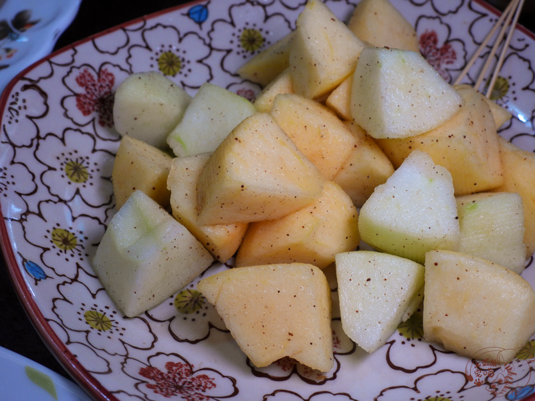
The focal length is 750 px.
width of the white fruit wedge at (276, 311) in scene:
0.042 m
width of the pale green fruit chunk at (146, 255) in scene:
0.035 m
